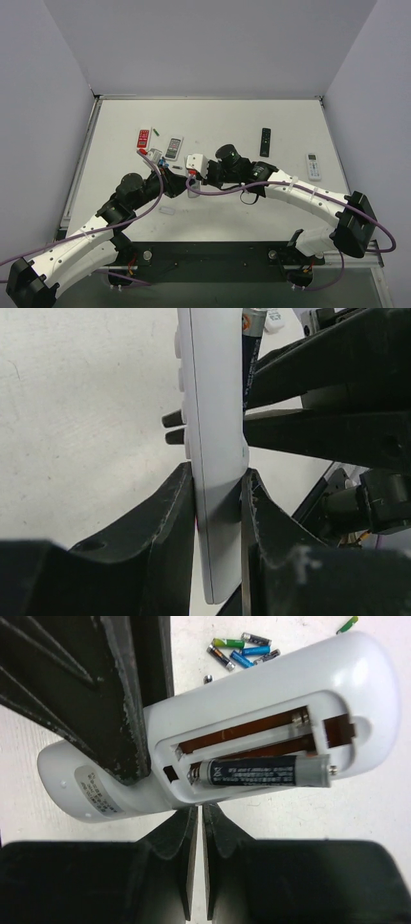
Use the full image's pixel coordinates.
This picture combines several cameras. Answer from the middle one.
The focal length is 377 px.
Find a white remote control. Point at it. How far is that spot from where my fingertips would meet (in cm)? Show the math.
Where the fingertips would meet: at (217, 475), depth ≈ 14.9 cm
White remote control: at (208, 341), depth ≈ 10.9 cm
Forward = object depth − fingertip depth = 10.9 − 14.9 = -4.0 cm
Right of the fingertips ≈ -0.1 cm
Down from the fingertips ≈ -4.3 cm
Straight-line distance = √(forward² + right² + down²) = √((-4.0)² + (-0.1)² + (-4.3)²) = 5.9 cm
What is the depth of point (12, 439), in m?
0.30
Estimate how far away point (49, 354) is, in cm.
34.6
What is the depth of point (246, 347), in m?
0.13
